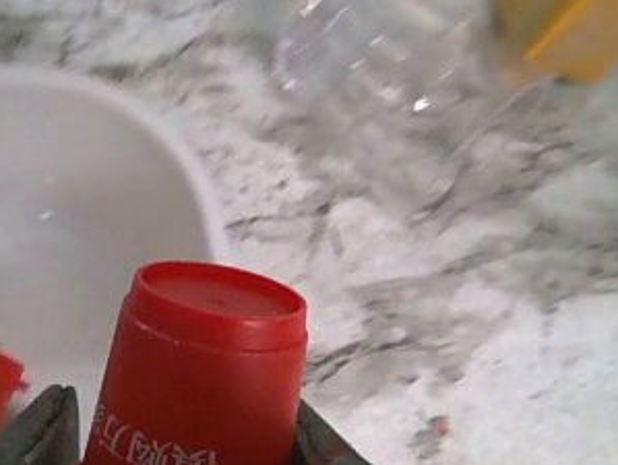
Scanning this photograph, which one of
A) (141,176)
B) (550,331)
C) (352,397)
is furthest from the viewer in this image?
(550,331)

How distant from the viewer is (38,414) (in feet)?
0.396

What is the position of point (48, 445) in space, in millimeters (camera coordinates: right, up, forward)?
(-36, -30, 107)

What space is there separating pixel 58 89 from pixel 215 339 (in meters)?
0.123

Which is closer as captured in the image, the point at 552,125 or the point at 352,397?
the point at 352,397

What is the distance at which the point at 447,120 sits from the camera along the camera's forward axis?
315 millimetres

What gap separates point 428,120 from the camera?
1.023ft

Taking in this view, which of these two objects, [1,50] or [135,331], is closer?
[135,331]

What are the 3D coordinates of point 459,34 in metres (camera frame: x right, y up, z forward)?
(0.057, 0.075, 0.330)

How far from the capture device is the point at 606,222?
1.044 ft

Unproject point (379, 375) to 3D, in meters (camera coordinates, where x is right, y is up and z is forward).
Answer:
(0.023, -0.047, 0.269)

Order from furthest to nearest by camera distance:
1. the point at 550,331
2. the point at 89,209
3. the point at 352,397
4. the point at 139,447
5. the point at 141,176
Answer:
1. the point at 550,331
2. the point at 352,397
3. the point at 89,209
4. the point at 141,176
5. the point at 139,447

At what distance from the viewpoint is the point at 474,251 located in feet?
0.976

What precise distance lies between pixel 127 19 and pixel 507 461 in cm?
20.1

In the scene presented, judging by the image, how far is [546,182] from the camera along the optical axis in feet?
1.040

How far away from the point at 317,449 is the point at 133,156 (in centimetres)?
12.7

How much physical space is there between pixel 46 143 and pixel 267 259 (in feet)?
0.282

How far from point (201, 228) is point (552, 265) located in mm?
153

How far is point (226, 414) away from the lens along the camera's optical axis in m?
0.106

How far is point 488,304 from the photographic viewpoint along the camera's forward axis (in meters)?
0.291

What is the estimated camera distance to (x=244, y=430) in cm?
10.7

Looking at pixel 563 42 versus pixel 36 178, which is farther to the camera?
pixel 563 42

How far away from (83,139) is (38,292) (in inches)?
2.10
